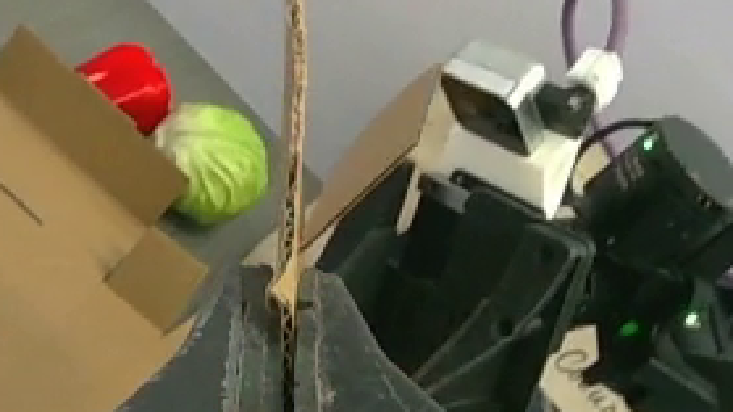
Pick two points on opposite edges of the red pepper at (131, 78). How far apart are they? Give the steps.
Actual size ≈ 6.9 cm
Edge pixels: (104, 52), (167, 112)
Apparent size = √((167 − 104)² + (112 − 52)²) = 87 px
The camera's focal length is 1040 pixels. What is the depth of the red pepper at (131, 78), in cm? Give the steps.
Depth = focal length × actual size / apparent size = 1040 × 6.9 / 87 = 82.5 cm
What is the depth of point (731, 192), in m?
0.458
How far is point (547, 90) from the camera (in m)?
0.426
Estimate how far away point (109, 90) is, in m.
0.807
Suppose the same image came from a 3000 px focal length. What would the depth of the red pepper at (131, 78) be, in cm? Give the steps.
Depth = focal length × actual size / apparent size = 3000 × 6.9 / 87 = 237.9 cm
